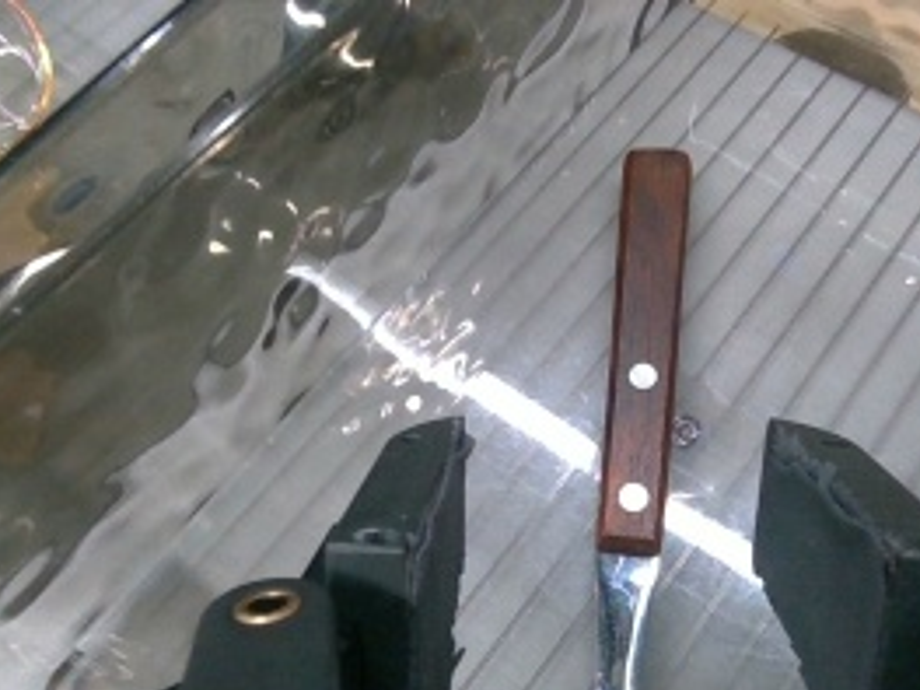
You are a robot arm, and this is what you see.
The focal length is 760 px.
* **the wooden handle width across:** 1.4 centimetres.
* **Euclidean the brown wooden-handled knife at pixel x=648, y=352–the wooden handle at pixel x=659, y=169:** 4.7 centimetres.
